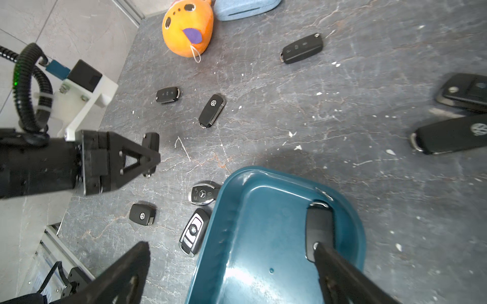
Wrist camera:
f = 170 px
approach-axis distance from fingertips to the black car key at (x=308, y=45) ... 11 in
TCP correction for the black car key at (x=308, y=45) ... 5 in to the right / 4 in up
